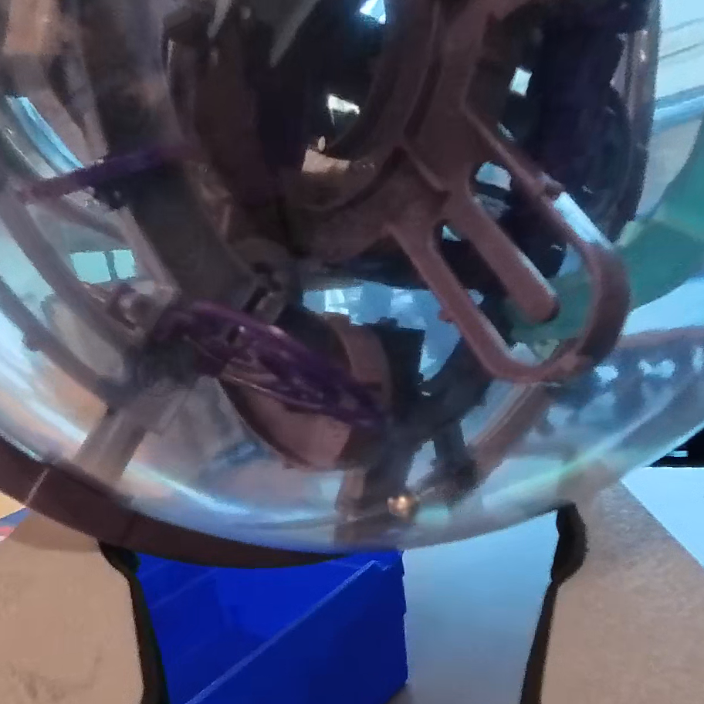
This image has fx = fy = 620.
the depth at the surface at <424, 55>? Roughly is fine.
around 7 cm
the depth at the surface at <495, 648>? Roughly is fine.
around 39 cm
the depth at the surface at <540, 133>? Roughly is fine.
around 7 cm
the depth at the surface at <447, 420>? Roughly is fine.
around 8 cm
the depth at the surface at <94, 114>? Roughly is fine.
around 7 cm
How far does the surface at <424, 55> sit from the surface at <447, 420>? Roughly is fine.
around 4 cm
